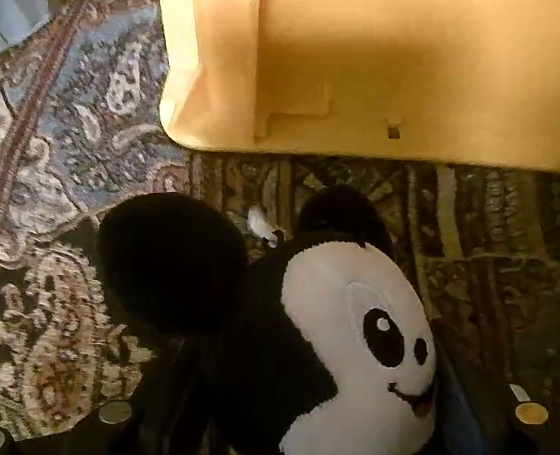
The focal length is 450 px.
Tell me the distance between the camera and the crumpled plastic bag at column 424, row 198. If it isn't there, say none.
none
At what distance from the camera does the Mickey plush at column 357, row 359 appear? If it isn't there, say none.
0.084m
